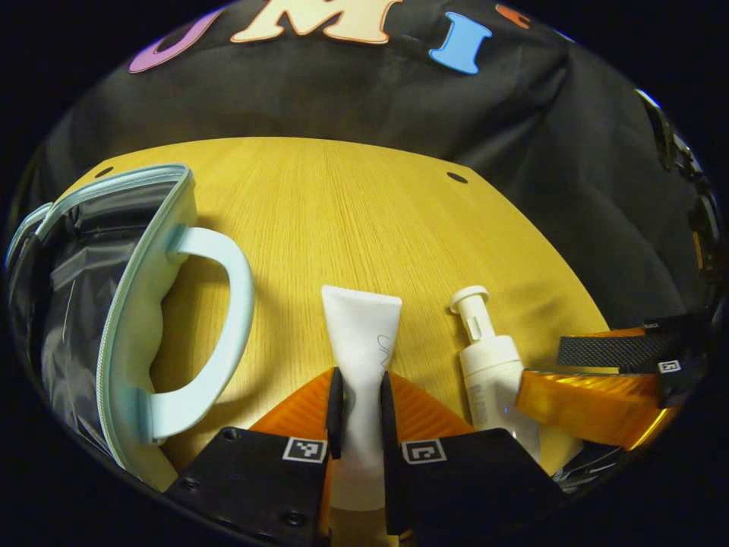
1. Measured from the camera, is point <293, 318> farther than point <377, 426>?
Yep
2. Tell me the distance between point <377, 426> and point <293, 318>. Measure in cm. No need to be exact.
10 centimetres
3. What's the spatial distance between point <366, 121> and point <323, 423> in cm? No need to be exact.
64 centimetres
